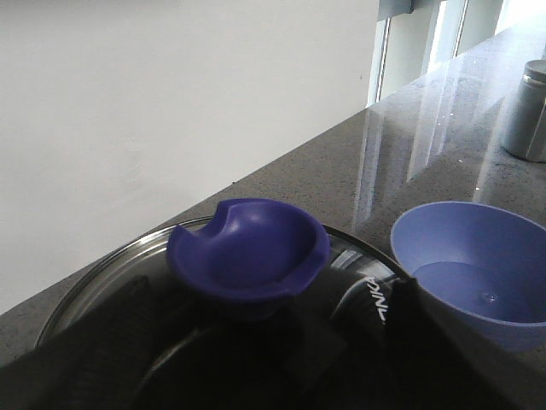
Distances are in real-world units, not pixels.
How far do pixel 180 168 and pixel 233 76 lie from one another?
0.403ft

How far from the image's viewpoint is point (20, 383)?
0.063m

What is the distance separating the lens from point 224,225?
6.91 inches

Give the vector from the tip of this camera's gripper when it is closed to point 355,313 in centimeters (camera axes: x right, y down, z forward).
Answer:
(3.7, 2.3, 7.4)

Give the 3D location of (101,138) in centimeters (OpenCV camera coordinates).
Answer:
(-15.7, -4.5, 38.7)

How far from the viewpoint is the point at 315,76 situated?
0.619 m

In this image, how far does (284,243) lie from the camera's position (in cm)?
17.0

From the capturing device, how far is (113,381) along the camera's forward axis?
0.083m

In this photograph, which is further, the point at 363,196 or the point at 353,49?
the point at 353,49

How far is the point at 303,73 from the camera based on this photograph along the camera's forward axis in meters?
0.592

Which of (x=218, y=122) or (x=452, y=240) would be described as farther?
(x=218, y=122)

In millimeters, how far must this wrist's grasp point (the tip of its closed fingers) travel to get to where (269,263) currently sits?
45

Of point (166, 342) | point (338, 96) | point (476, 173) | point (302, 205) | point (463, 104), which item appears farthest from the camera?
point (463, 104)

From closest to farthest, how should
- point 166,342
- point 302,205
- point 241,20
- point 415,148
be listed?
1. point 166,342
2. point 241,20
3. point 302,205
4. point 415,148

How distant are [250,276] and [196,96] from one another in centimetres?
33.6

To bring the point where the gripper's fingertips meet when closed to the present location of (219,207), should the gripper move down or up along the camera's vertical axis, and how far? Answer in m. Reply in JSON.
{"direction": "up", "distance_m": 0.024}

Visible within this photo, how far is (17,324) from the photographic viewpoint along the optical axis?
36.7cm

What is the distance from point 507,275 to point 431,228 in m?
0.079

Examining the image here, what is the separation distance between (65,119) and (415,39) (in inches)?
57.38

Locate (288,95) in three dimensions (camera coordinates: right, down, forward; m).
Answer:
(0.021, -0.129, 0.585)

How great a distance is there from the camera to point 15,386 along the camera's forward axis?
0.203ft

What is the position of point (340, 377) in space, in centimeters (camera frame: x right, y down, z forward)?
(3.0, 8.3, 18.7)

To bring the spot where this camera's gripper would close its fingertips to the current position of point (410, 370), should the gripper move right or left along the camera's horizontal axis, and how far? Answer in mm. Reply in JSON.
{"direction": "right", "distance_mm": 31}

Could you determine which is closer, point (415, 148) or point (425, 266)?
point (425, 266)

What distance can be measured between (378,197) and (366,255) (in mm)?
325

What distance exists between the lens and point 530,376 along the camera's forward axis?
74 mm

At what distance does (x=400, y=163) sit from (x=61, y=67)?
44.9cm
